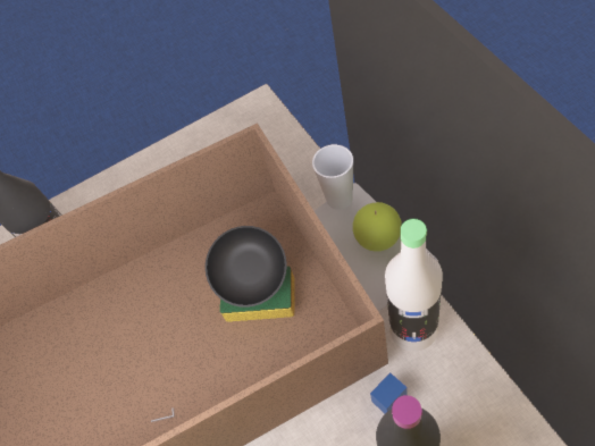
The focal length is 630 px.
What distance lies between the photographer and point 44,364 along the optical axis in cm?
105.4

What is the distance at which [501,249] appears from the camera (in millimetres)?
1128

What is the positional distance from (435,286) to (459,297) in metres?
0.707

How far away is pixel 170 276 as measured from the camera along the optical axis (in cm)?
110.5

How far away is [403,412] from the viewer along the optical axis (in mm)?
621

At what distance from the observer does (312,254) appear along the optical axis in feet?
3.550

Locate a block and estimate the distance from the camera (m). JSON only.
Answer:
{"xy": [387, 393], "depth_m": 0.890}

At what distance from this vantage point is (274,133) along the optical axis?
1.243 metres

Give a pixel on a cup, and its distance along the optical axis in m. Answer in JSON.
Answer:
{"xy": [334, 166], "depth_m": 1.101}

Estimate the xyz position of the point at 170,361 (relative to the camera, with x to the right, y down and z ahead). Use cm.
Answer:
(-20.1, 22.1, 102.0)

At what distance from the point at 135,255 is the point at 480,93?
2.088 ft

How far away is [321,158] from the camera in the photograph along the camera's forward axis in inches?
42.35

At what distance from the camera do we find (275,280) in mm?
1008

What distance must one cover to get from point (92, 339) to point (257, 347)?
0.907 feet

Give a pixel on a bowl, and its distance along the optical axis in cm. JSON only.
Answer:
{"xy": [245, 266], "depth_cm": 102.6}

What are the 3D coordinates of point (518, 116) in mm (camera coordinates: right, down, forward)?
(305, -148, 863)
